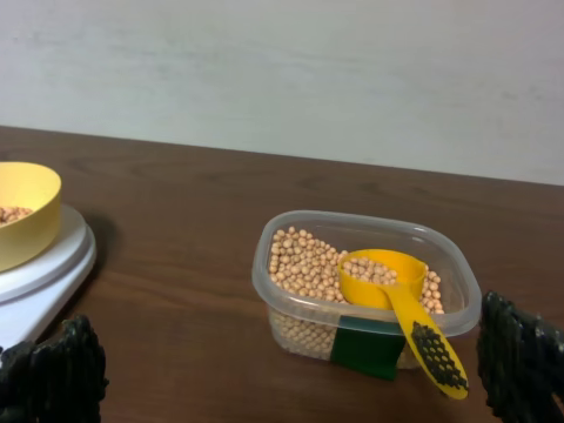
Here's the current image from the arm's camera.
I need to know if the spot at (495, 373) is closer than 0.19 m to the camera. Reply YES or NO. YES.
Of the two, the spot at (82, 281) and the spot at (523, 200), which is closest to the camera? The spot at (82, 281).
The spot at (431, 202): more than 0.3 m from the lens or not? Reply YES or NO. YES.
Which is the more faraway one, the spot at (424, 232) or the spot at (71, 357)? The spot at (424, 232).
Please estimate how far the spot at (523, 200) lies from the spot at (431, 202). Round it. Approximately 0.15 m.
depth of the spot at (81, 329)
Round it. Approximately 0.09 m.
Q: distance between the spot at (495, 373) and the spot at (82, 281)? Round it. Approximately 0.33 m.
